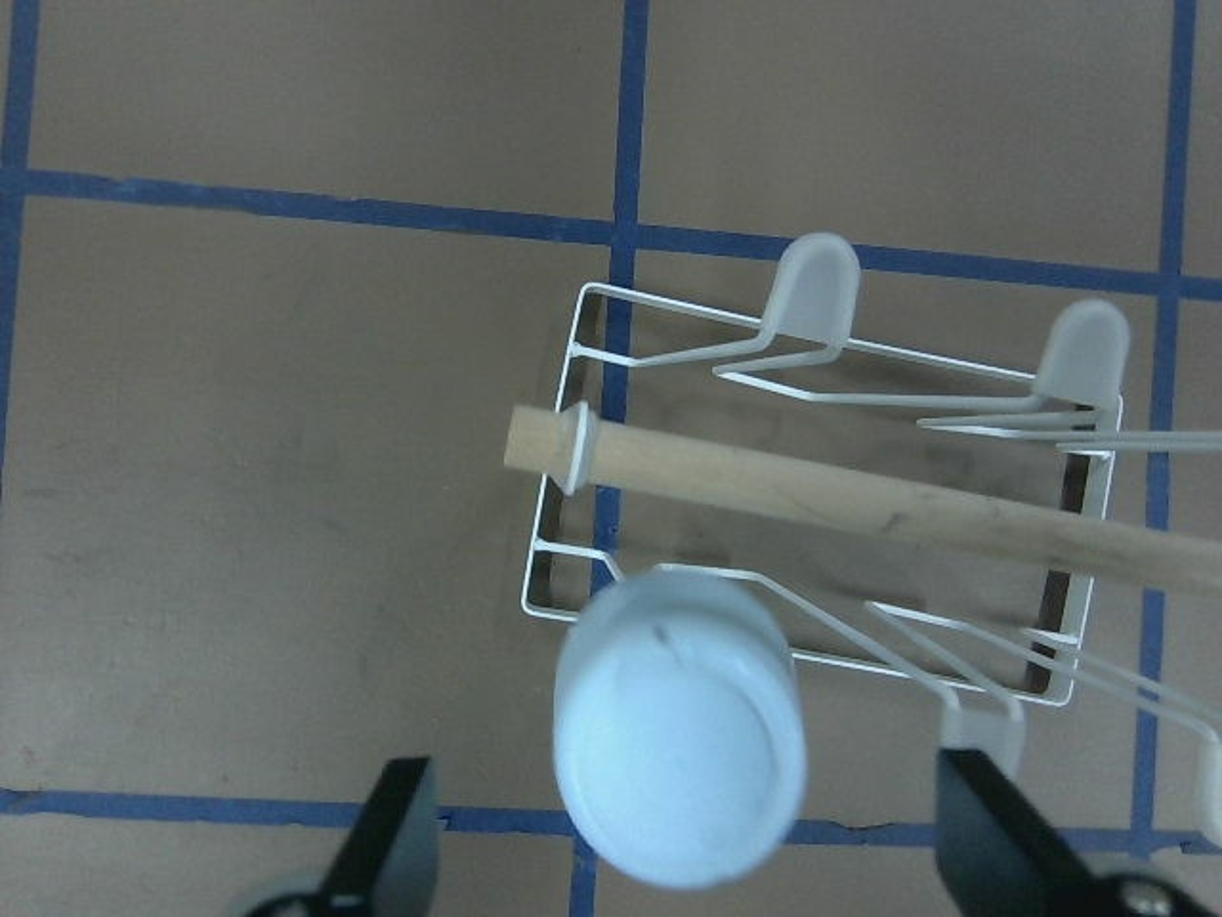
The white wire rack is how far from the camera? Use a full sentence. The white wire rack appears at a camera distance of 8.2 inches.
